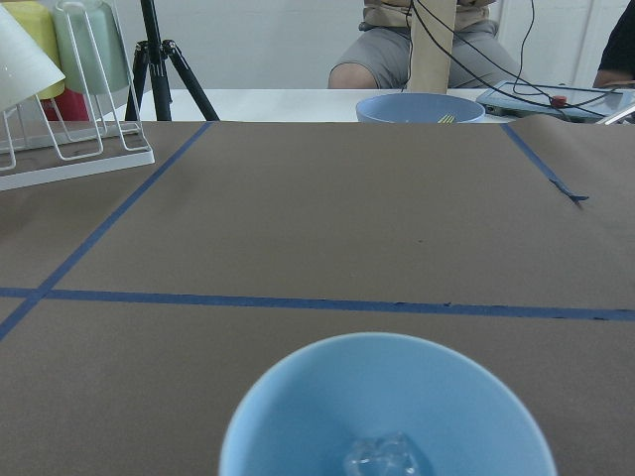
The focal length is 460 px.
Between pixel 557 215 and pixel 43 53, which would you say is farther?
pixel 43 53

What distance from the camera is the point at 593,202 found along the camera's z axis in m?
0.409

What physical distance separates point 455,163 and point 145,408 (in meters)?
0.395

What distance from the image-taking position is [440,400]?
0.455 ft

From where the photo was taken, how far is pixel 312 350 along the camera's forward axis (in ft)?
0.444

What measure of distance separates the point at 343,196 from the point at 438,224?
0.094 m

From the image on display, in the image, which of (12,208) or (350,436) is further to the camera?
(12,208)

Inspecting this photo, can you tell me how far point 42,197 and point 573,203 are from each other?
49.0 centimetres

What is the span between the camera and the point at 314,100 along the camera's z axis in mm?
1155

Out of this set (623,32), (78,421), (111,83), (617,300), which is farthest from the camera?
(623,32)

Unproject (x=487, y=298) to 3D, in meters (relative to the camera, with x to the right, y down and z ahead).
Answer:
(0.108, 0.037, 0.294)

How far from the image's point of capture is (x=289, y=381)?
0.133 meters

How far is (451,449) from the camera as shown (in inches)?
5.45

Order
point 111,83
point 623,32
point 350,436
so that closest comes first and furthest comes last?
point 350,436 → point 111,83 → point 623,32

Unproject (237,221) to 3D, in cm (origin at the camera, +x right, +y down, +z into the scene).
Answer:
(-6.8, -1.6, 39.1)

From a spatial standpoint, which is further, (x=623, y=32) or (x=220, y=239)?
(x=623, y=32)

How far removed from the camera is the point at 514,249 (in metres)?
0.345

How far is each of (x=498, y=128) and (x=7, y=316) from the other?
1.846 ft

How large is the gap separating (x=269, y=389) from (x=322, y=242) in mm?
236

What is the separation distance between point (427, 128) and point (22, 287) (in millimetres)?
484

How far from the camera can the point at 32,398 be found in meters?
0.232

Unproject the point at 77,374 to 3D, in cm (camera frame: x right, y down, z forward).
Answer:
(-12.8, 7.1, 24.6)

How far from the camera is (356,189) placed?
0.442m
